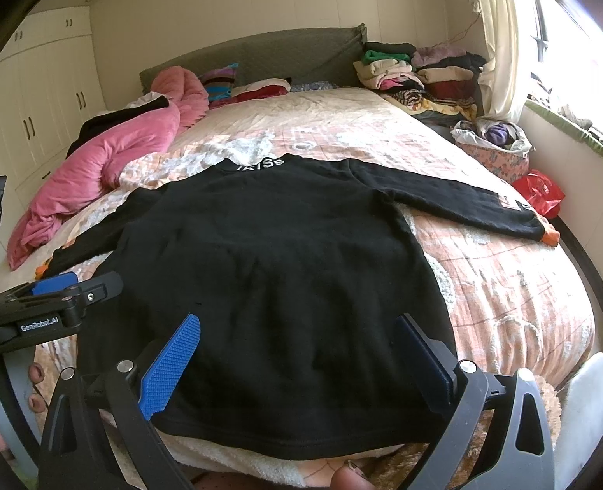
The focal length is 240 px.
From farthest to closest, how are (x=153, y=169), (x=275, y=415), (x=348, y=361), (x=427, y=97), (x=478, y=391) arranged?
(x=427, y=97) > (x=153, y=169) > (x=348, y=361) > (x=275, y=415) > (x=478, y=391)

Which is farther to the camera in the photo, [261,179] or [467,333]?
[261,179]

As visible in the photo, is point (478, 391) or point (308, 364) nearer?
point (478, 391)

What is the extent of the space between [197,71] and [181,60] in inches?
11.52

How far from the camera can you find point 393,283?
0.705ft

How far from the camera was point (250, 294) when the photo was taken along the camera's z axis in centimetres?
22.2

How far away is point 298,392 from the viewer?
0.16m

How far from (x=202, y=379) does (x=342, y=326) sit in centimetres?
12.8

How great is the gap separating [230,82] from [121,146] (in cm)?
135.9

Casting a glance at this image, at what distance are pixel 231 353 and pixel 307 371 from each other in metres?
0.07

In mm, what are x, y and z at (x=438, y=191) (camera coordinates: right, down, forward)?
(217, -84, 327)

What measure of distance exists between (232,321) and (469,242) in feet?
0.94

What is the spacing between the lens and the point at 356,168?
392 mm

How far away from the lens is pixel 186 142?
0.81m

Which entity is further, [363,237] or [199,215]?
[199,215]

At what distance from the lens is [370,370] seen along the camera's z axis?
0.17 meters

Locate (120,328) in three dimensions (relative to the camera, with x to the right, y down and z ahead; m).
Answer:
(-0.198, 0.091, 0.195)

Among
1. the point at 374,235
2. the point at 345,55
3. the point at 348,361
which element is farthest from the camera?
the point at 345,55

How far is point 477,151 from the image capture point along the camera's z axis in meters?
1.06

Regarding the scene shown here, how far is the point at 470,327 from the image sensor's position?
17.7 cm

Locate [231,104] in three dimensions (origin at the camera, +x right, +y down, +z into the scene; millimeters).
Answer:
(-516, -1059, 1512)

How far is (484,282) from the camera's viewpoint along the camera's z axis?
0.21m

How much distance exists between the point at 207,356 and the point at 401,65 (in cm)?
186.0
